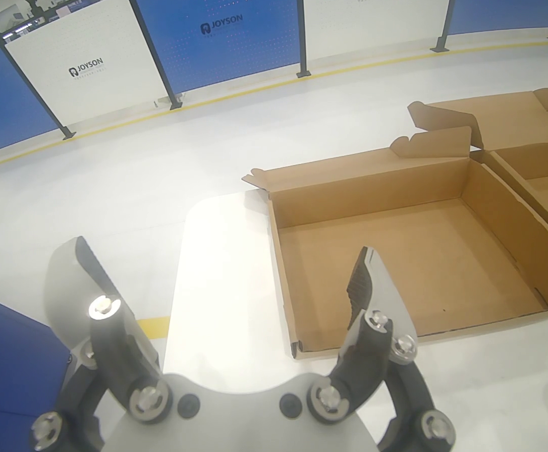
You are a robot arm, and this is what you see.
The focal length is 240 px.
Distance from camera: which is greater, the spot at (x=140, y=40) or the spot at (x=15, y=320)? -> spot at (x=140, y=40)
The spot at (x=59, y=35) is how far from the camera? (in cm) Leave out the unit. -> 207
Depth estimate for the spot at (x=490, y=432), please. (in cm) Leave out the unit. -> 22
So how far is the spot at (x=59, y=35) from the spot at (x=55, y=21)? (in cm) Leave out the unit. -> 12
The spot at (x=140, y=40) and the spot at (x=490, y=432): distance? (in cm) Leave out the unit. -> 330
